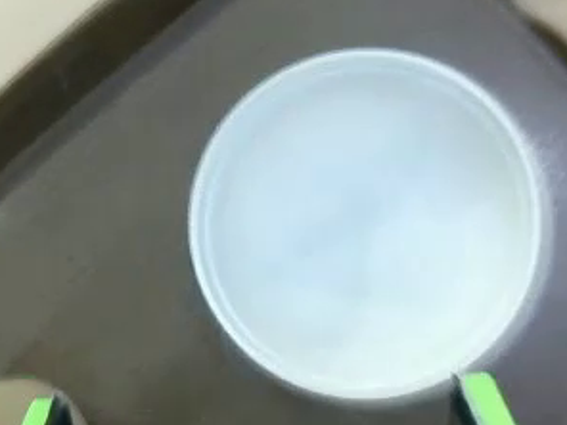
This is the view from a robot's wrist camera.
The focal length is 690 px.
[request] How far does the camera sit from the white bowl at 368,219 in cm? Just the number.
[reply] 26.2
[request] Is the distance from the camera to the spot at pixel 171,27 greater than the distance to the spot at pixel 447,169? (yes/no)
[reply] Yes
[request] How far into the scene is the spot at pixel 443,320, counting from the camera in cm? Just the number.
[reply] 24.2
[request] What is the depth value of the spot at pixel 167,370 in cm? Just the number.
[reply] 27.5
[request] What's the range from the camera to the spot at pixel 391,380 in cm? Just the number.
[reply] 22.8
[request] Along the viewing direction, how far away is the spot at pixel 408,209 in cm? Just the number.
[reply] 25.8
[request] Estimate the camera's range to the spot at pixel 83,180. In cm, please. Just the number.
[reply] 28.7
[request] Estimate the distance that separates the spot at pixel 408,209 and the white bowl at 368,219. In cm, please. Just the number.
[reply] 1.6
